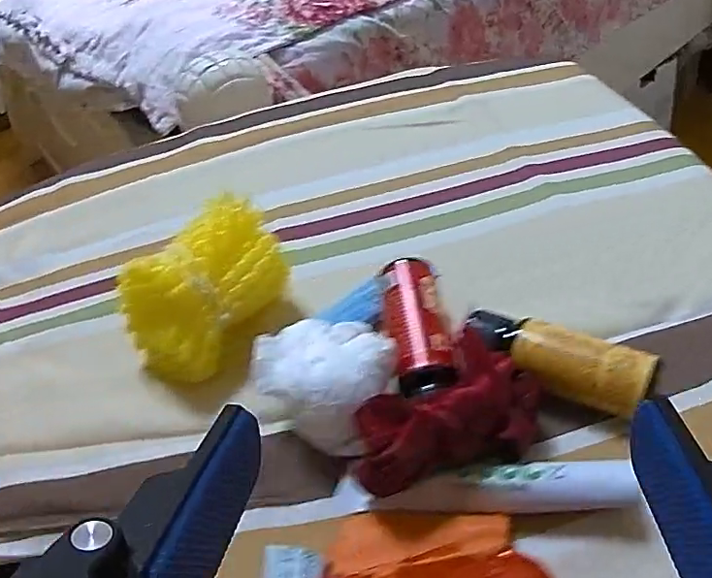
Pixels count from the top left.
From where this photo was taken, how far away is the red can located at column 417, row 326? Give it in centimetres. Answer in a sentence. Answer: The red can located at column 417, row 326 appears at a camera distance of 21.0 cm.
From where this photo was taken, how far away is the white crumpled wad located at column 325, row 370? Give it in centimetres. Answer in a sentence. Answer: The white crumpled wad located at column 325, row 370 appears at a camera distance of 18.7 cm.
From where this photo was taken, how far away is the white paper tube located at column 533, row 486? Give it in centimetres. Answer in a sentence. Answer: The white paper tube located at column 533, row 486 appears at a camera distance of 16.5 cm.
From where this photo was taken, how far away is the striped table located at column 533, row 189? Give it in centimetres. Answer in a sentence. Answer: The striped table located at column 533, row 189 appears at a camera distance of 28.8 cm.
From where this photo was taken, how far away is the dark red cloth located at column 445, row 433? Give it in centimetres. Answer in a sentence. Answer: The dark red cloth located at column 445, row 433 appears at a camera distance of 16.7 cm.
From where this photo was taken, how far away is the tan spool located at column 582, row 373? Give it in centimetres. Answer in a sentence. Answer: The tan spool located at column 582, row 373 appears at a camera distance of 18.5 cm.
